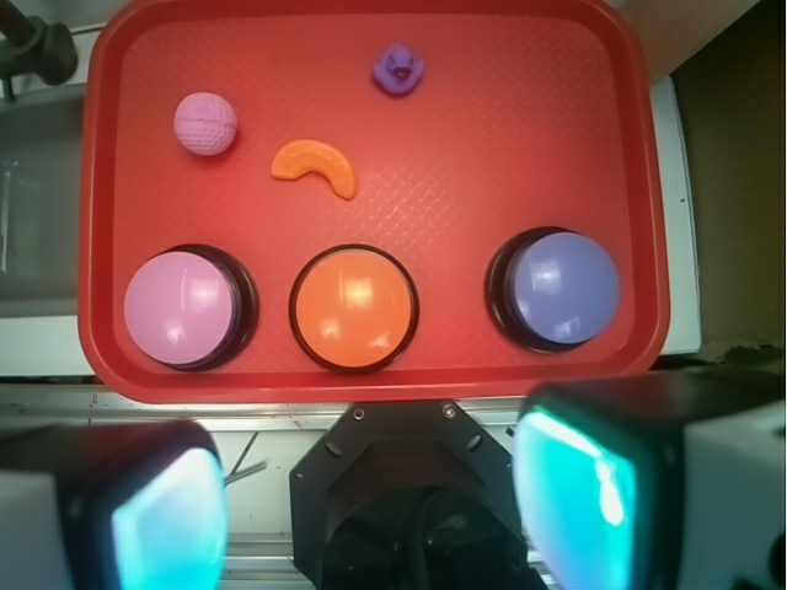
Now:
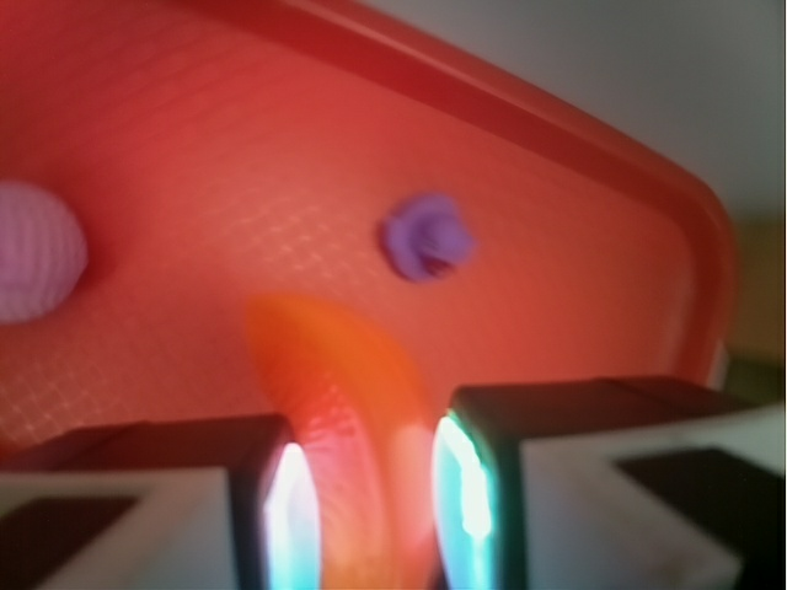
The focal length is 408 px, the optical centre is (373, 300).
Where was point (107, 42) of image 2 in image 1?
[232, 37]
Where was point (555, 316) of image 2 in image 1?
[507, 101]
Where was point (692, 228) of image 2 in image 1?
[589, 23]
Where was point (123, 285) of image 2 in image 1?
[262, 138]
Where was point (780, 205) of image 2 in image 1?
out of view
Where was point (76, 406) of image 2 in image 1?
[251, 202]
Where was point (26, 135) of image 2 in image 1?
[207, 85]
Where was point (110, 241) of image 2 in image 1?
[253, 119]
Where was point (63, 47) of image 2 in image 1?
[213, 45]
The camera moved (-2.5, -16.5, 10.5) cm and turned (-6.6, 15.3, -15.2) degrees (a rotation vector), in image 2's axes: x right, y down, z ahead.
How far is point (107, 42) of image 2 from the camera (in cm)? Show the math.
In image 1: (232, 37)
Lens distortion: too large to triangulate
Depth ≈ 12.3 cm
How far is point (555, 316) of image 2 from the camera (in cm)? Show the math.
In image 1: (507, 101)
Lens distortion: small
Corrected for the turn = (507, 101) rotated by (6.6, -15.3, 15.2) degrees = (451, 84)
Parallax in y = 84 - 316 = -232 px
Pixels from centre = 84 - 300 = -216 px
Depth = (focal length · move down - pixels from centre · move ahead) / parallax = (408 · (-16.5) - (-216) · 10.5) / (-232) = (-6732 - (-2268)) / (-232) = -4464 / (-232) = 19.2 cm
